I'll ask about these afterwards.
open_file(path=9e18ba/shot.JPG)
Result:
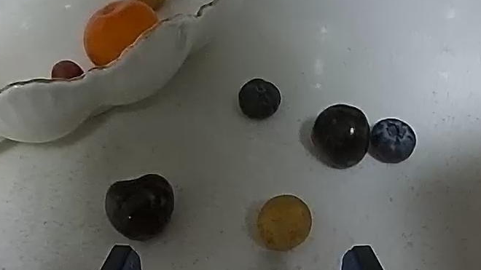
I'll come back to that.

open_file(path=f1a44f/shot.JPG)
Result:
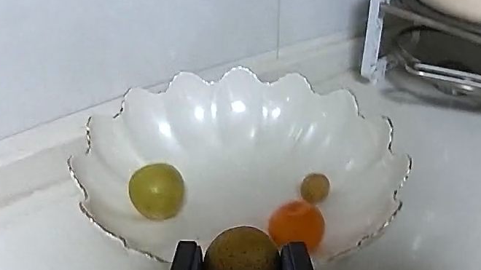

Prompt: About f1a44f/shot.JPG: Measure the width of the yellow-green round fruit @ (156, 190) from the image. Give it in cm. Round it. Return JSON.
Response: {"value_cm": 5}

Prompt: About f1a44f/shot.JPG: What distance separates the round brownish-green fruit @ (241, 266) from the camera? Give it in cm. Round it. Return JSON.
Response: {"value_cm": 12}

